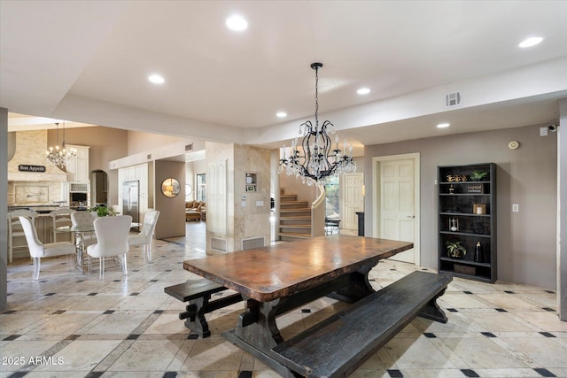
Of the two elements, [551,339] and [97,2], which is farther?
[551,339]

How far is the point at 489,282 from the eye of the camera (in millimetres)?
4180

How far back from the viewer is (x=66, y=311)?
126 inches

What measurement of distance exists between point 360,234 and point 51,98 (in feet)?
21.2

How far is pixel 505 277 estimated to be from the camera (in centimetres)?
430

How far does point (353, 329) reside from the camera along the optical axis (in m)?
1.98

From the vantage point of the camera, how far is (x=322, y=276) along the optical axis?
7.14ft

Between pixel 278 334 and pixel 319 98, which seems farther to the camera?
pixel 319 98

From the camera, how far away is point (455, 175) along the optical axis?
4770mm

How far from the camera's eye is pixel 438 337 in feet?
8.75

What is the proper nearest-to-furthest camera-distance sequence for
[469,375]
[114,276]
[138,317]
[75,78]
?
[469,375] < [75,78] < [138,317] < [114,276]

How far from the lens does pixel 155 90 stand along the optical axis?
351 centimetres

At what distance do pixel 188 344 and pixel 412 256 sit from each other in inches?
168

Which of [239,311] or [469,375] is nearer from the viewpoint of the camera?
[469,375]

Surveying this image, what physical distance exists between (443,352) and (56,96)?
442 centimetres

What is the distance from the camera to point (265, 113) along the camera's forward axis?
15.1 feet

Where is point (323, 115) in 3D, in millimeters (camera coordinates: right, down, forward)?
(656, -1196, 4609)

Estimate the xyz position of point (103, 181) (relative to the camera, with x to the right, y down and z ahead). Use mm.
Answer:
(-8241, -324, 12953)

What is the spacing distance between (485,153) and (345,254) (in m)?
3.23

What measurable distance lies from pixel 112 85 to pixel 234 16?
2101 mm

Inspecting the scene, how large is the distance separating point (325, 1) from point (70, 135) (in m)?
12.4

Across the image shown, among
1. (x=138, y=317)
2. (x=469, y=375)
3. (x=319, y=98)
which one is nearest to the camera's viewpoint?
(x=469, y=375)

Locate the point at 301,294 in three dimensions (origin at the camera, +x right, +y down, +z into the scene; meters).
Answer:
(0.18, 1.02, 2.74)
